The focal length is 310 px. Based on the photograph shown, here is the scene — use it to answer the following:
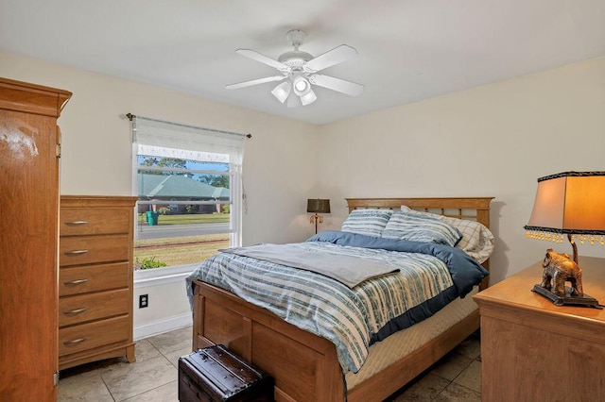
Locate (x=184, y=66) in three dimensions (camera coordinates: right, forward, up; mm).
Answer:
(-1016, 2703, 1163)

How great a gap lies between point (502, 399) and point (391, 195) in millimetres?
2813

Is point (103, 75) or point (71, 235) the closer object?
point (71, 235)

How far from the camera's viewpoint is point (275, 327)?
71.0 inches

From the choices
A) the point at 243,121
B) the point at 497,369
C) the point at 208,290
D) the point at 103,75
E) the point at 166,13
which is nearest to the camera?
the point at 497,369

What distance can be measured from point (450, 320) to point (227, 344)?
1664mm

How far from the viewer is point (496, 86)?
10.0 ft

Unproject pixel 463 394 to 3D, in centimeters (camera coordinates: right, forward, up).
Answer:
(104, 203, -126)

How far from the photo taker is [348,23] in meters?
2.03

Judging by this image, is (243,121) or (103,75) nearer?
(103,75)

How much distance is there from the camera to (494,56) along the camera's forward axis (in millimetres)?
2496

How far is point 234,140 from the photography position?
12.3ft

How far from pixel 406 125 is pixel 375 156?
1.79 ft

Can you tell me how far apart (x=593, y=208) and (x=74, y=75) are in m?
3.61

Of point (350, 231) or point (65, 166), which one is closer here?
point (65, 166)

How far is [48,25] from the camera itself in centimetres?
208

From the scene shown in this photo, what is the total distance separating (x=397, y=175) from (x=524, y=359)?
2830 millimetres

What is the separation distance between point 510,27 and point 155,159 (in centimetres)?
322

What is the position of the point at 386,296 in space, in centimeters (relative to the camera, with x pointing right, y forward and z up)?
(47, 176, -54)

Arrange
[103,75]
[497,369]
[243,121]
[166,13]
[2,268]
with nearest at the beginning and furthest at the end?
[2,268], [497,369], [166,13], [103,75], [243,121]

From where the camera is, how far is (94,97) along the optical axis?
9.28 ft

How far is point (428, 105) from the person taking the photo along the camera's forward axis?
356 centimetres

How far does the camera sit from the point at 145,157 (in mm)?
3188
